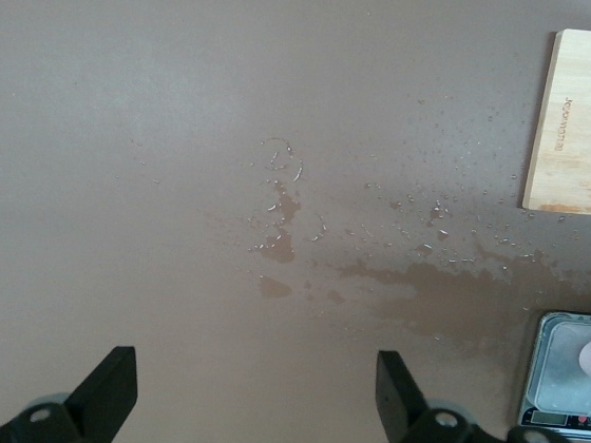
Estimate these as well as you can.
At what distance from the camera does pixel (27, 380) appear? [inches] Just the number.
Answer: 24.4
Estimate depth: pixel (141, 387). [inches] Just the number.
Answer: 24.7
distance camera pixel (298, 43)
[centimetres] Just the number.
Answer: 54.3
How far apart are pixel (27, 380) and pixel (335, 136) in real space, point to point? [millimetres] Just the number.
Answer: 598
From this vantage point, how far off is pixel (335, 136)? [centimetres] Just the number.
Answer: 56.8
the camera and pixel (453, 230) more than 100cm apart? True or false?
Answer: False
